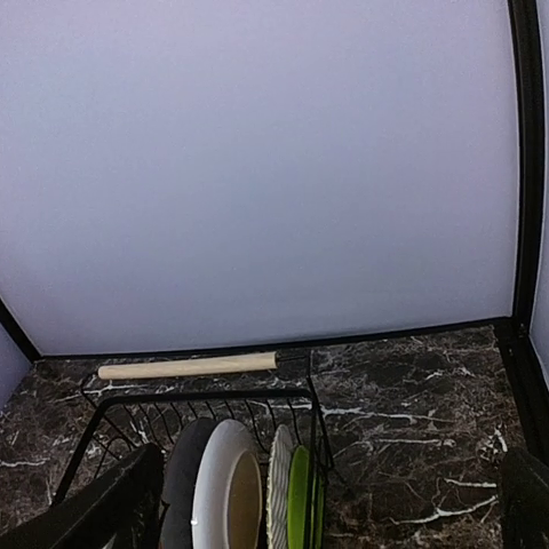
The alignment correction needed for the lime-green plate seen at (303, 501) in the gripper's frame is 26 mm to the left and 240 mm down.
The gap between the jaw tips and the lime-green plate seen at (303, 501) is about 278 mm.
